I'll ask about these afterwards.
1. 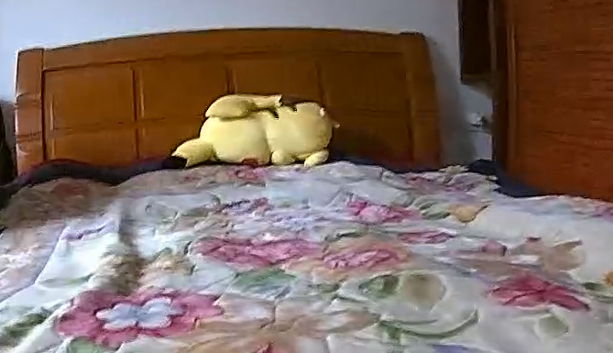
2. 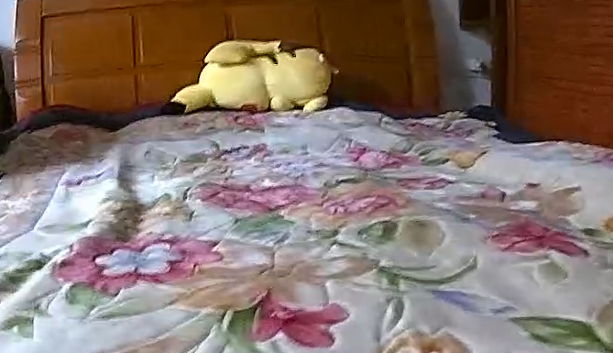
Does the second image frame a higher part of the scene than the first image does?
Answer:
no
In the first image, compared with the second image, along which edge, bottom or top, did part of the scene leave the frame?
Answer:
bottom
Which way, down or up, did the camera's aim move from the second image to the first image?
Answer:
up
